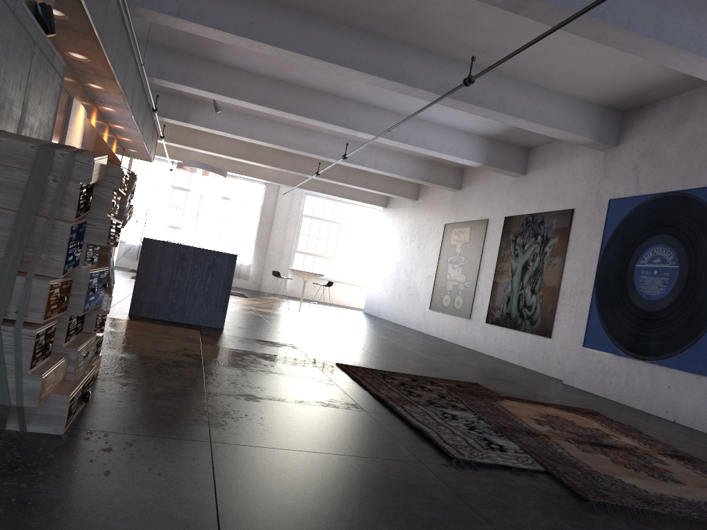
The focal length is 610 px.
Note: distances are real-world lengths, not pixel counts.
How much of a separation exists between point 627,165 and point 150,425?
741 cm

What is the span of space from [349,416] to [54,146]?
2.35m

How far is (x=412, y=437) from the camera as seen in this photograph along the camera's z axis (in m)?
3.79

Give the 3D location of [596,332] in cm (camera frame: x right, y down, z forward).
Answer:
(298, 74, 837)

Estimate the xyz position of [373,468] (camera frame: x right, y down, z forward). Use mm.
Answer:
(-27, 930, 2981)

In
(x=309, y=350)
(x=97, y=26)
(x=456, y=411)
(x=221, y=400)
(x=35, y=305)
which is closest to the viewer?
(x=35, y=305)

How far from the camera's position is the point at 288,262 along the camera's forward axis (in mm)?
21690

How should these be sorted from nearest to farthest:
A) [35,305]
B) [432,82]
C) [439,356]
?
1. [35,305]
2. [432,82]
3. [439,356]

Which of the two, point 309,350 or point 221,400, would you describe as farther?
point 309,350

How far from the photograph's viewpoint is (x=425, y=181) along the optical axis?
1406 centimetres

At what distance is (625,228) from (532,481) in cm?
577

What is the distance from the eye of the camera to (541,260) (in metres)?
10.4

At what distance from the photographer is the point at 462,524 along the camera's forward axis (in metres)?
2.46

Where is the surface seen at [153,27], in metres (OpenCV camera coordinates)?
(-3.26, -3.61, 8.81)

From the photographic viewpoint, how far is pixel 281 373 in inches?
207

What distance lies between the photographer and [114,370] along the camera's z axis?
4112 mm

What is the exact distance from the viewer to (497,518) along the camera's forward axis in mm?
2600

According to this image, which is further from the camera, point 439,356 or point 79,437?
point 439,356

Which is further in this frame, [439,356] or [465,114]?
[465,114]

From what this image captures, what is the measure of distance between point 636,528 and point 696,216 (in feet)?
17.3

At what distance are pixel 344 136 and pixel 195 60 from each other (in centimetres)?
419

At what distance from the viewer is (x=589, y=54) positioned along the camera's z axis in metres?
7.07

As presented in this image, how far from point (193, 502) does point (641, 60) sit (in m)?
6.85
